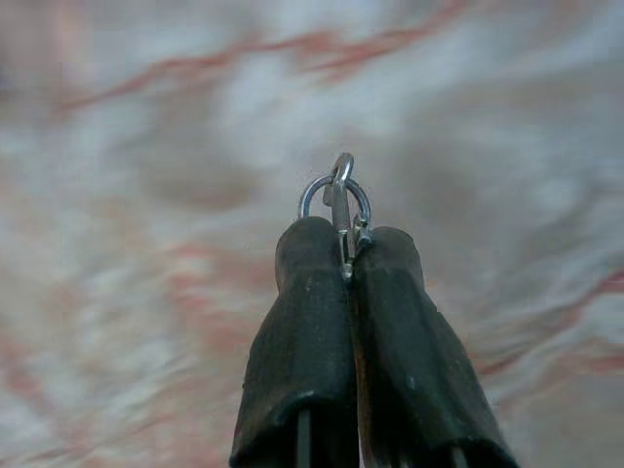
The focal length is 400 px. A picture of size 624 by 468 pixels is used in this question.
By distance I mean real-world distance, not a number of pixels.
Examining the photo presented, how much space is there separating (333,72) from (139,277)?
0.473ft

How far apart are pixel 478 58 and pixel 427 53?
0.066 ft

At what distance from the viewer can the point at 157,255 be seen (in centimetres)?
20.2

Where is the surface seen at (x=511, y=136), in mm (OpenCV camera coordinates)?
(82, -43, 170)

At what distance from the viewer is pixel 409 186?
18.1cm

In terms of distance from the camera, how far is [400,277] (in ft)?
0.24

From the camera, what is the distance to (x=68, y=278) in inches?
8.11

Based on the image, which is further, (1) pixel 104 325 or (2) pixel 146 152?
(1) pixel 104 325

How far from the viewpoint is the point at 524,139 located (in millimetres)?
170

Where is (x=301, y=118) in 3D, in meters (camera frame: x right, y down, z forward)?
(-0.008, -0.049, 0.164)

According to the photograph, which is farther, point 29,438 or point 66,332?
point 29,438

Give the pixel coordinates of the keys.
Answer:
(337, 200)

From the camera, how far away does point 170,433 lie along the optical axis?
0.29 meters

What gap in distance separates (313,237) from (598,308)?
22.3 centimetres

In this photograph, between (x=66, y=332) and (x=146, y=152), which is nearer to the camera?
(x=146, y=152)

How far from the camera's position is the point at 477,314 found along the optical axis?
0.757 feet

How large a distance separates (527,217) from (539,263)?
3.3cm

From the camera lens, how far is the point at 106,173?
17.5cm
